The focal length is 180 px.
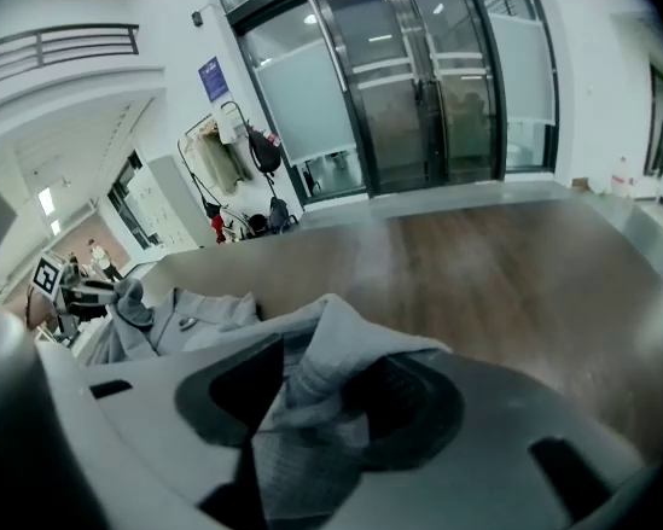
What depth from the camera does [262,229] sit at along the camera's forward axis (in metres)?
2.178

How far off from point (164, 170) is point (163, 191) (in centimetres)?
30.7

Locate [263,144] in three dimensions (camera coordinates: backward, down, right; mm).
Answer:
(-1364, -1083, -598)

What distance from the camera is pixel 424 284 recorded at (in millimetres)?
182

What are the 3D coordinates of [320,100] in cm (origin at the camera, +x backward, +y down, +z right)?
(-150.5, -174.3, -8.4)

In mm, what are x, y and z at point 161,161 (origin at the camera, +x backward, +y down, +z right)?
(-1641, -1384, -2316)

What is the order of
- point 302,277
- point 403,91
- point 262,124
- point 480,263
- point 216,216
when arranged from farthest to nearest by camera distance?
point 216,216 → point 262,124 → point 403,91 → point 302,277 → point 480,263

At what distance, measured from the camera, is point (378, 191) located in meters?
2.102

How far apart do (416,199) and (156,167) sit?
334.4cm

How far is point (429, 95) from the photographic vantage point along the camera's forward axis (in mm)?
1282

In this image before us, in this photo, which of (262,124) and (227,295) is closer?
(227,295)

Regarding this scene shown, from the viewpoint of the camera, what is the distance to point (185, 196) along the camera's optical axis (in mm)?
2087

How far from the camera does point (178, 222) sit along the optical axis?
207.0 cm

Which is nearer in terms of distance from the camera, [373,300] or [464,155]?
[373,300]

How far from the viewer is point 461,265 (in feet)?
0.601

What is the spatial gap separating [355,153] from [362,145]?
0.177 metres

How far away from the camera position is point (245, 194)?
82.33 inches

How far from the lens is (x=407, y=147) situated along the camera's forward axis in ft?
5.632

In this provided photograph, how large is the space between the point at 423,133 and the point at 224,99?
2.174 m

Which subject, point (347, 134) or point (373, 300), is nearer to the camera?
point (373, 300)

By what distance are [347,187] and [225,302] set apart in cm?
228.7

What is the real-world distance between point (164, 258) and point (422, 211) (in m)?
1.994

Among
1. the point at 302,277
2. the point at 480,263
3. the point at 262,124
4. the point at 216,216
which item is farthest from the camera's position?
the point at 216,216
